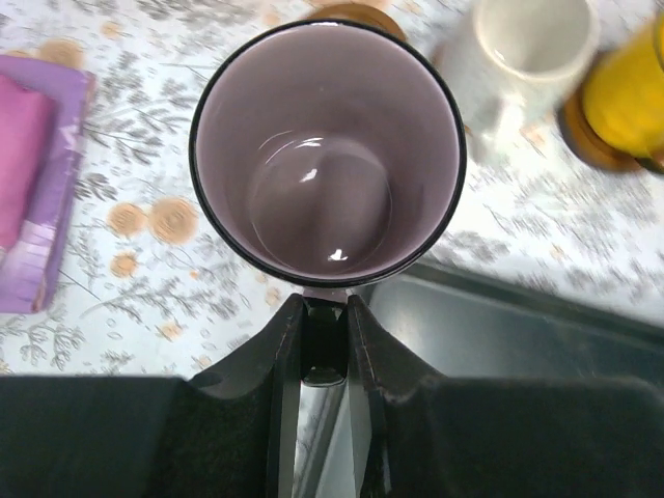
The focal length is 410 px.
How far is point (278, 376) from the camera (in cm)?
7.8
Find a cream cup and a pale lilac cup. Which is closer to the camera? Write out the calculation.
Cream cup: at (524, 53), depth ≈ 32.0 cm
Pale lilac cup: at (327, 156), depth ≈ 17.5 cm
Depths: 17.5 < 32.0
Closer to the camera: pale lilac cup
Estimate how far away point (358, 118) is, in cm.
16.1
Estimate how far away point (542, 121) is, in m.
0.34
